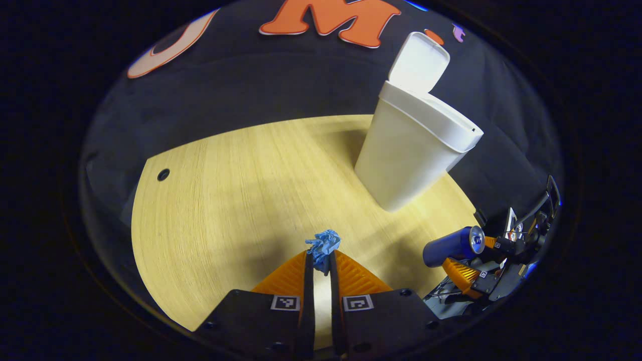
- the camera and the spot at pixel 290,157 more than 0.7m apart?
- No
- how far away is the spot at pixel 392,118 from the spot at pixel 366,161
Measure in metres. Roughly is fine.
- 0.14m
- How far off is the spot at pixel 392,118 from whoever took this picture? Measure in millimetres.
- 255mm
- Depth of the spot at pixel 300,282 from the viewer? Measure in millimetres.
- 83mm
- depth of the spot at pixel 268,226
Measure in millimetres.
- 301mm
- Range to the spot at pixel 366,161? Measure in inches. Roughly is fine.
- 15in
